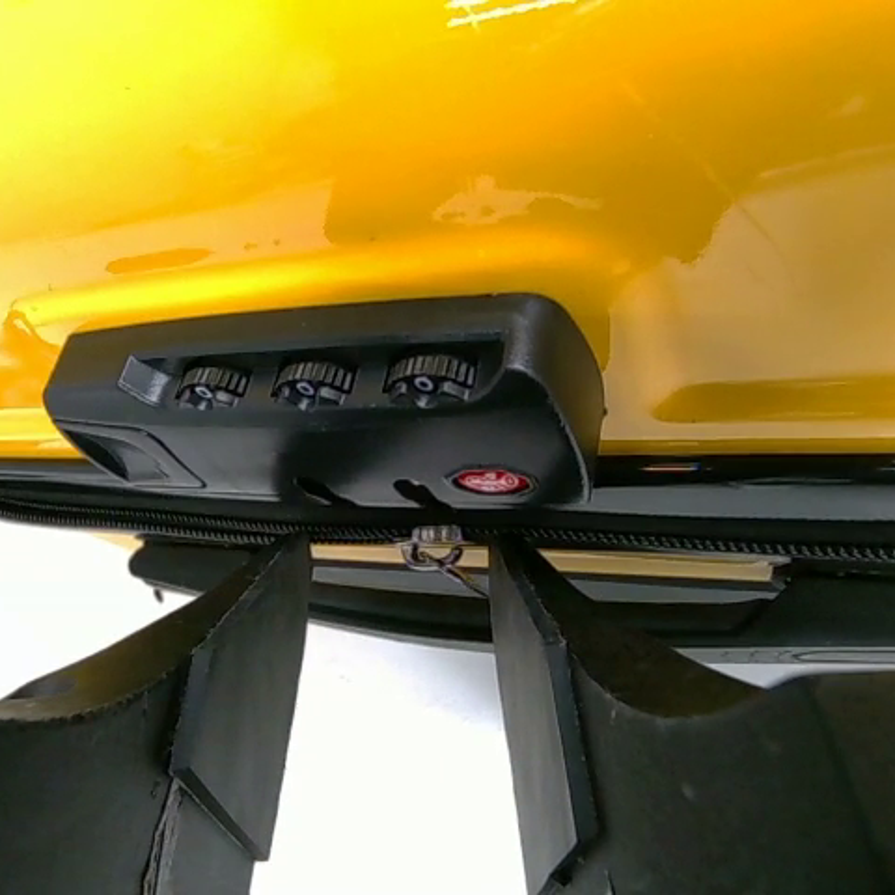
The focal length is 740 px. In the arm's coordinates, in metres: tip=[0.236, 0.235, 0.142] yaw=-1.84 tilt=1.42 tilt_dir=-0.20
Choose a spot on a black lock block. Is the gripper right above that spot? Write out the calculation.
Black lock block: at (327, 401)
Spot straight below the gripper: (399, 548)
Error right in the image ≈ 0.014 m (as if seen from straight overhead; perspective puts the point's pixel left of the landing spot)
Error up in the image ≈ -0.002 m
Image right, in the arm's axes = (cos(yaw), sin(yaw)) = (cos(-1.84), sin(-1.84)) = (-0.266, -0.964)
Image up, in the arm's axes = (-sin(yaw), cos(yaw)) = (0.964, -0.266)
Move = error right * image right + error up * image up = 0.014 * (-0.266, -0.964) + (-0.002) * (0.964, -0.266) = (-0.006, -0.013) m
New position = tip + move = (0.236, 0.235) + (-0.006, -0.013) = (0.230, 0.222) m
Distance to move = sqrt((-0.006)^2 + (-0.013)^2) = 0.014 m
Lined up (within 0.02 m)? 0.014 < 0.02, so yes
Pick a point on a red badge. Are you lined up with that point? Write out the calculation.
Red badge: at (491, 481)
Spot straight below the gripper: (399, 548)
Error right in the image ≈ 0.029 m
Error up in the image ≈ -0.006 m (as if seen from straight overhead; perspective puts the point's pixel above the landing spot)
Image right, in the arm's axes = (cos(yaw), sin(yaw)) = (cos(-1.84), sin(-1.84)) = (-0.266, -0.964)
Image up, in the arm's axes = (-sin(yaw), cos(yaw)) = (0.964, -0.266)
Move = error right * image right + error up * image up = 0.029 * (-0.266, -0.964) + (-0.006) * (0.964, -0.266) = (-0.013, -0.026) m
New position = tip + move = (0.236, 0.235) + (-0.013, -0.026) = (0.223, 0.209) m
Distance to move = sqrt((-0.013)^2 + (-0.026)^2) = 0.029 m
Lined up (within 0.02 m)? 0.029 >= 0.02, so no
